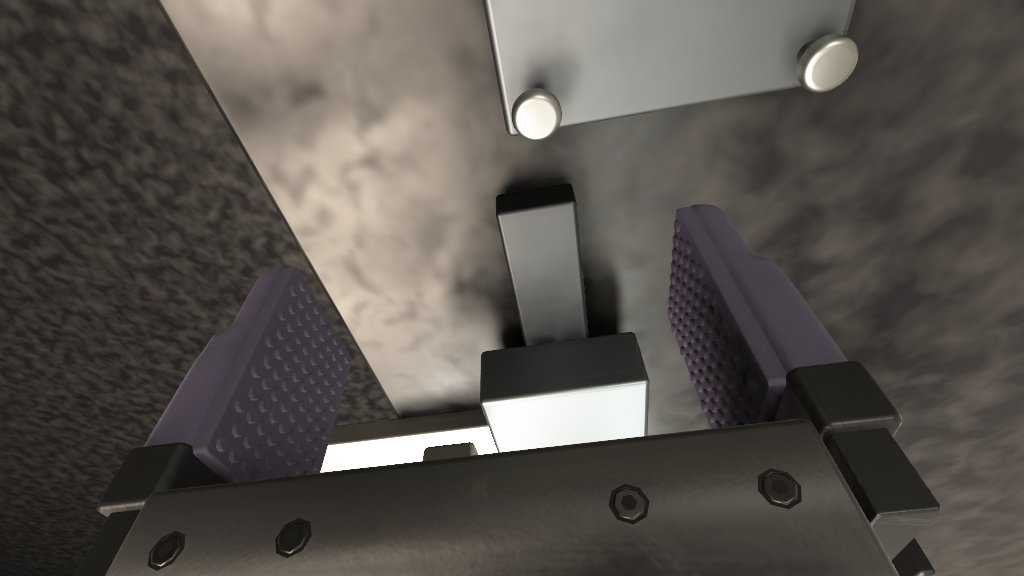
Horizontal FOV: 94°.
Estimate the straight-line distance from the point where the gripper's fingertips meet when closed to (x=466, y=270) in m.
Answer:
0.225

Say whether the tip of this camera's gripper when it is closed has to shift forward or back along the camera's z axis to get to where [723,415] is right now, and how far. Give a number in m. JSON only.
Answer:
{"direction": "back", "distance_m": 0.031}

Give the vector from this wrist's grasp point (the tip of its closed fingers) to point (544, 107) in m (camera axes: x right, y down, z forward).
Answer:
(0.021, -0.092, 0.110)

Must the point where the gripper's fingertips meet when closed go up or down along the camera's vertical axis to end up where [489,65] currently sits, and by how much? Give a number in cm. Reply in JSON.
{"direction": "up", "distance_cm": 12.1}

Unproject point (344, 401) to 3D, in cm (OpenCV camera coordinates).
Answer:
(-71.2, 48.3, 204.3)

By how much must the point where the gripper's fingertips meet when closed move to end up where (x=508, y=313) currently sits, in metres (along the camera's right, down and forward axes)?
(0.002, 0.019, 0.253)

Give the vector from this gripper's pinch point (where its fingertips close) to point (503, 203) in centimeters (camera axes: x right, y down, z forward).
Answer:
(0.0, -5.4, 16.9)

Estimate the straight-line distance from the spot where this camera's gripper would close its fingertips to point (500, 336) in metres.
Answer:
0.274

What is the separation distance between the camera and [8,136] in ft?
4.067

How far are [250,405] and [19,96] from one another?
1651 mm

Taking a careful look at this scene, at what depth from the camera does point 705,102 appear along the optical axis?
10.45 inches

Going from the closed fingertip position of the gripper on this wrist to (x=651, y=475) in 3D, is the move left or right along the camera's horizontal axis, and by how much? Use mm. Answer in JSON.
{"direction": "right", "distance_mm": 23}

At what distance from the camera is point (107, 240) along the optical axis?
1.462 metres

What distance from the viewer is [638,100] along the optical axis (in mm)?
262

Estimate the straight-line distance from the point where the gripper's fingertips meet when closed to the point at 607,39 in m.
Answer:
0.175

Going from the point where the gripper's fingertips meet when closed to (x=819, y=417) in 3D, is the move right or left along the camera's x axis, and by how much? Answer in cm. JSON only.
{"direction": "right", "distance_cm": 4.9}

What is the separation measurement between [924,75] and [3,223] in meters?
2.070

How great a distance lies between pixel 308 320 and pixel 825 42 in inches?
10.13

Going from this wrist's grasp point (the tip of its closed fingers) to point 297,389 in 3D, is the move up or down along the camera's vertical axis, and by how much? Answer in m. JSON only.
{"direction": "down", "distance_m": 0.023}

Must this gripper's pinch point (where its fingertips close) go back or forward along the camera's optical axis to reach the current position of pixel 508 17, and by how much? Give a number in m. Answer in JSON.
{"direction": "forward", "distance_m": 0.102}
